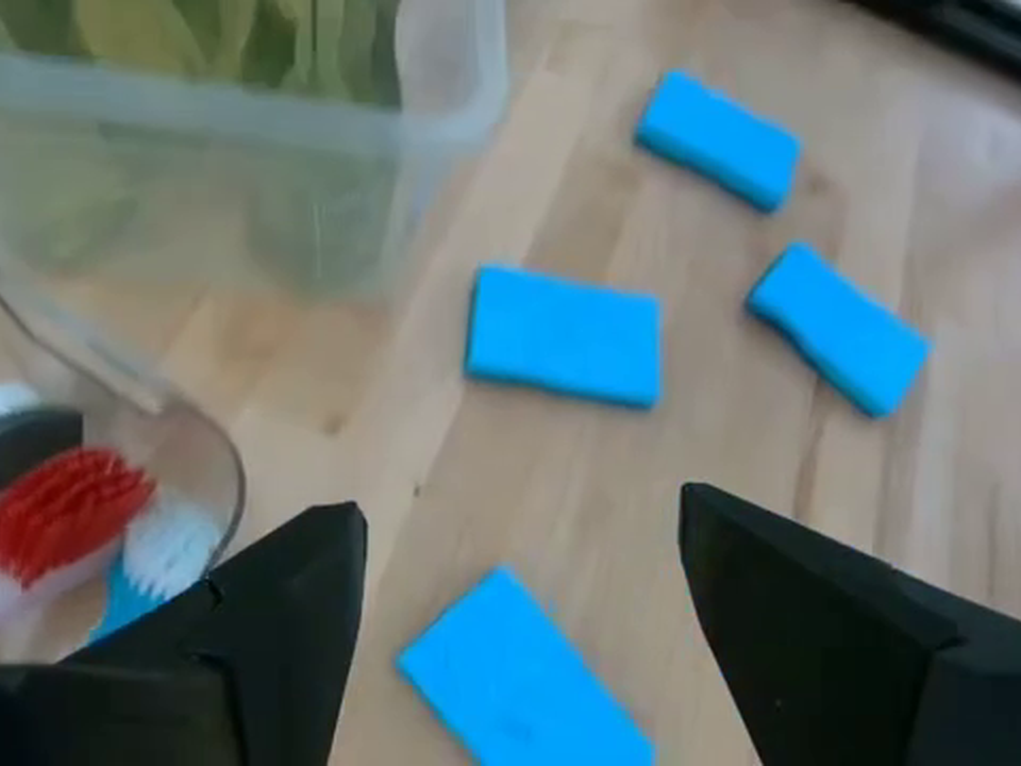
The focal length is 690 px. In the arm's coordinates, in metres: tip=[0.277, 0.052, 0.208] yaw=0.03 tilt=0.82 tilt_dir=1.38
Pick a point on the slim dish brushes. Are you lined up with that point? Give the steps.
Slim dish brushes: pixel (64, 511)
Where the gripper would land if it went straight down: (363, 643)
Gap right in the picture ~ -0.114 m
Gap up in the picture ~ 0.035 m
Picture right, in the arm's axes = (cos(yaw), sin(yaw)) = (cos(0.03), sin(0.03)) = (1.000, 0.030)
Picture up, in the arm's axes = (-sin(yaw), cos(yaw)) = (-0.030, 1.000)
Move = gap right * picture right + gap up * picture up = -0.114 * (1.000, 0.030) + 0.035 * (-0.030, 1.000) = (-0.115, 0.032) m
Goal = tip + move = (0.277, 0.052) + (-0.115, 0.032) = (0.162, 0.084) m
Distance to move = sqrt((-0.115)**2 + 0.032**2) = 0.119 m
Lined up (within 0.02 m)? 0.119 >= 0.02, so no
